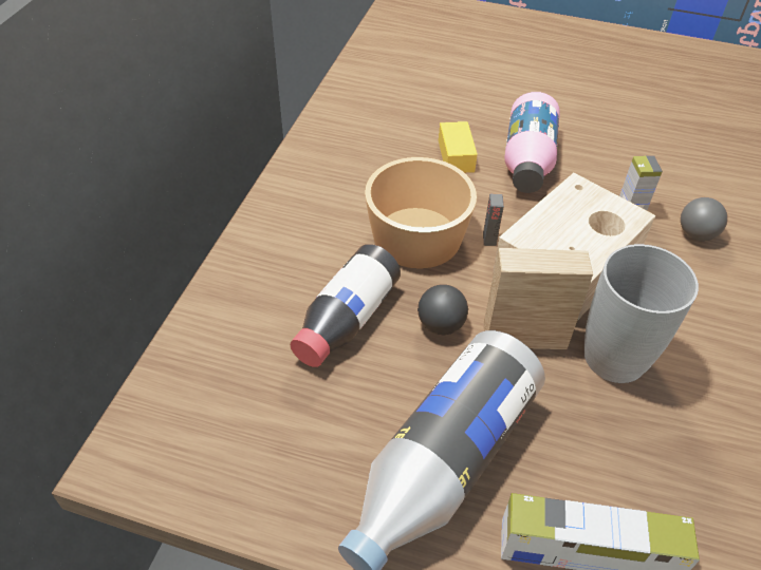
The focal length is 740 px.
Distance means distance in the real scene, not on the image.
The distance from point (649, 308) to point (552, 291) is 3.8 inches.
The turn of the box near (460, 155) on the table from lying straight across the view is 84°.
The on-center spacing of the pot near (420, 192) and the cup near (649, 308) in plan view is 8.4 inches.
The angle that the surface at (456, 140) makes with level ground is 0°.
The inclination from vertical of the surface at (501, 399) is 55°.
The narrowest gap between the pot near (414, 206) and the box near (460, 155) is 2.0 inches.
